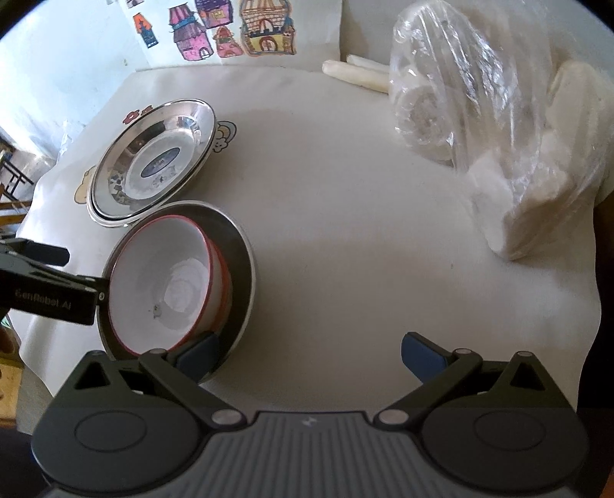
(1) Point x=157, y=124 — depth, in mm?
Solution: About 269 mm.
(2) Point x=524, y=275 from point x=535, y=212, distance, in mm?
Solution: About 71 mm.
(3) What's the distance from my viewpoint to point x=519, y=108, in mm?
Solution: About 115 mm.
(4) delta depth point x=524, y=275 vs point x=535, y=212, in mm?
Solution: About 48 mm.
(5) I want to know how far point x=354, y=201 is from the camera. Measure in mm.
Solution: About 224 mm.
